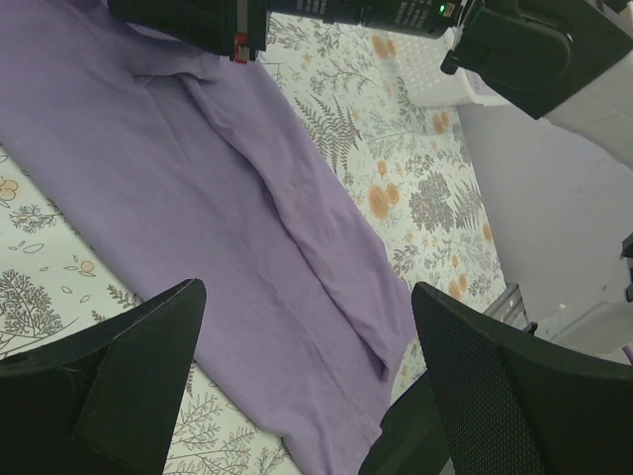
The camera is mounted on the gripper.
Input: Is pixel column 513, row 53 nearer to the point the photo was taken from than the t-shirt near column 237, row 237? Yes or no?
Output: yes
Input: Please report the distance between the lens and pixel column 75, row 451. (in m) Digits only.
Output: 0.071
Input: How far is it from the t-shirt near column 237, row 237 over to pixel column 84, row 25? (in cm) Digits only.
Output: 19.8
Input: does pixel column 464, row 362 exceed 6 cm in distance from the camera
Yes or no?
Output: yes
